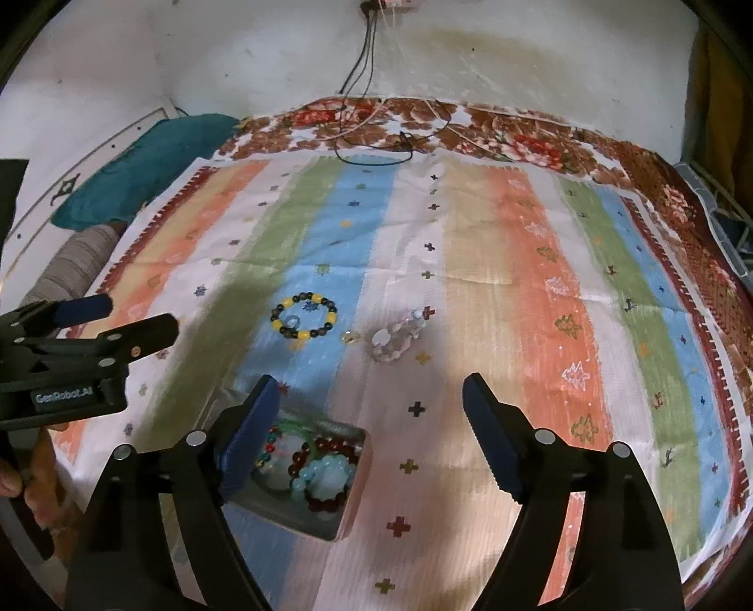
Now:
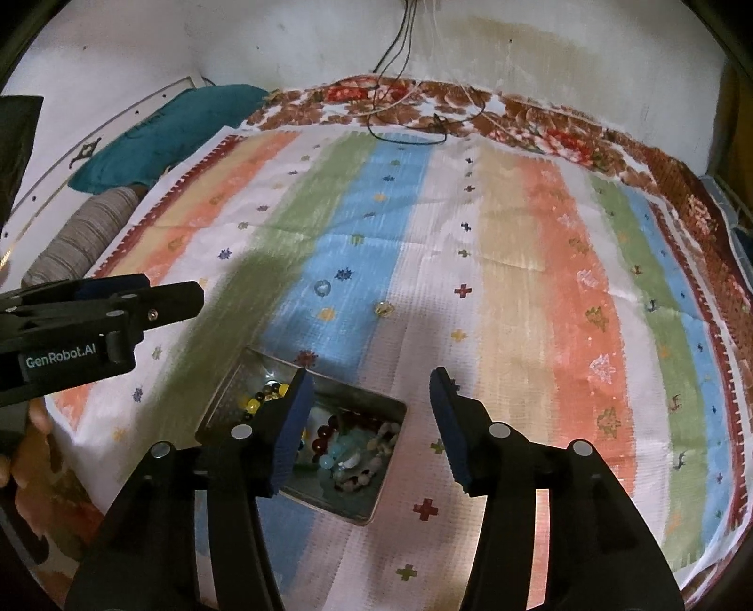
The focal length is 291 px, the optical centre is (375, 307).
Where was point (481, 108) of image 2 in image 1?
[447, 121]
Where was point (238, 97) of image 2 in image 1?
[209, 126]
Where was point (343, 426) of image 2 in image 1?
[316, 451]
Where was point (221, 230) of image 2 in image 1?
[196, 266]
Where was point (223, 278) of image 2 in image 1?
[199, 315]
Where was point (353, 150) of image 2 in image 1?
[320, 176]
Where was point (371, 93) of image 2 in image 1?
[338, 114]
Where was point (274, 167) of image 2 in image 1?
[245, 199]
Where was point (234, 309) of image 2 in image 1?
[211, 344]
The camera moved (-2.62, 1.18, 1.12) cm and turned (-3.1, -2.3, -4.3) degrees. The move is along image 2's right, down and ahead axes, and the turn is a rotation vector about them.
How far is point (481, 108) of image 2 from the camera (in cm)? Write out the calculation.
In image 1: (447, 121)
Lens distortion: too large to triangulate
Depth ~ 64.0 cm
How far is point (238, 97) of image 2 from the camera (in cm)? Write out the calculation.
In image 1: (209, 126)
Lens distortion: too large to triangulate
Depth ~ 69.7 cm
